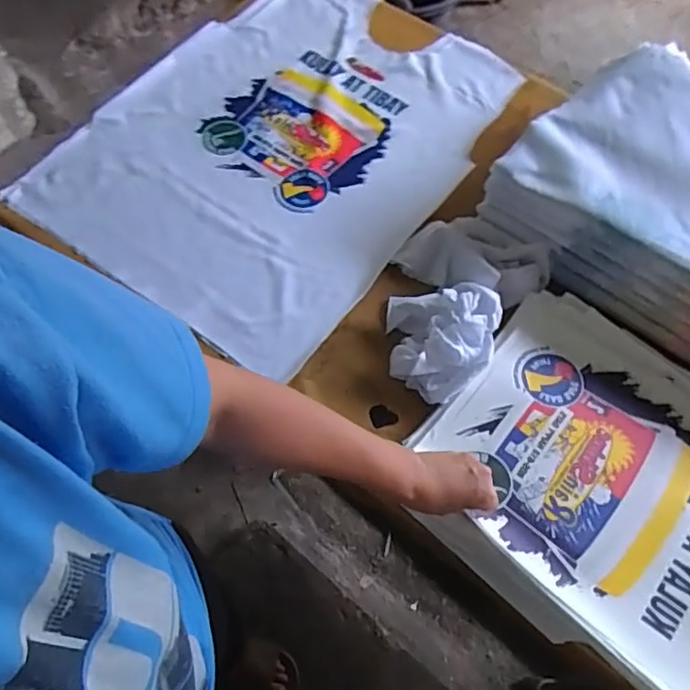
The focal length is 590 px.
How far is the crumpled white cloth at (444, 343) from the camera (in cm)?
74.9
